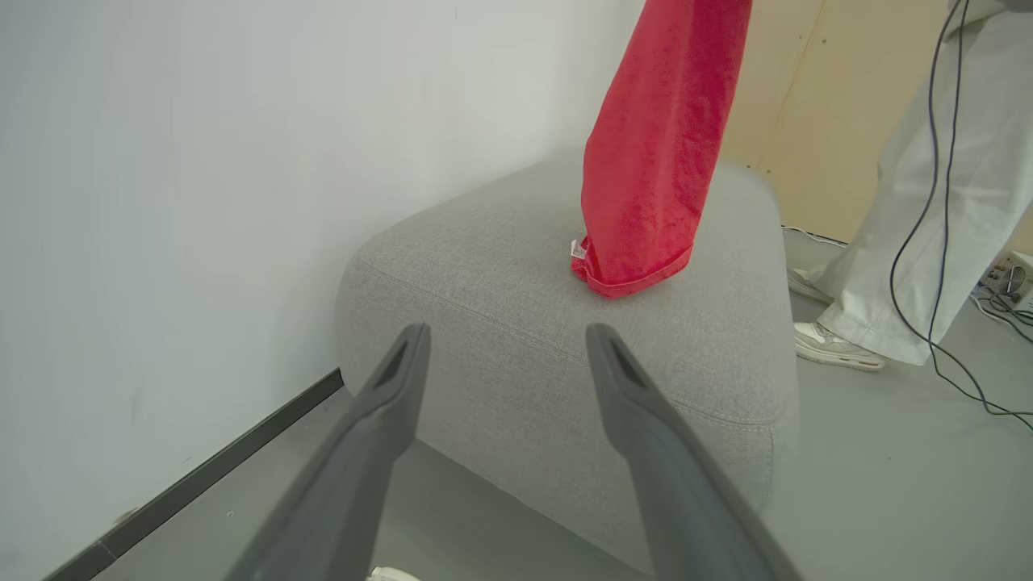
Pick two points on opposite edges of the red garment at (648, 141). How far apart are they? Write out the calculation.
Real size: about 10.9 cm
Endpoints: (594, 127), (716, 159)
Size in pixels = sqrt((716 - 594)^2 + (159 - 127)^2) = 126 px
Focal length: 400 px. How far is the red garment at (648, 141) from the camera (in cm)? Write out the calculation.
Distance = focal length * real size / size in pixels = 400 * 10.9 / 126 = 34.6 cm
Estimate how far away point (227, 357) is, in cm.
49.7
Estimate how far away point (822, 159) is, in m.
1.638
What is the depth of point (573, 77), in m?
1.065
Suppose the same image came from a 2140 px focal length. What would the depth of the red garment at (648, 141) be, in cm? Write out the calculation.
Distance = focal length * real size / size in pixels = 2140 * 10.9 / 126 = 185.1 cm
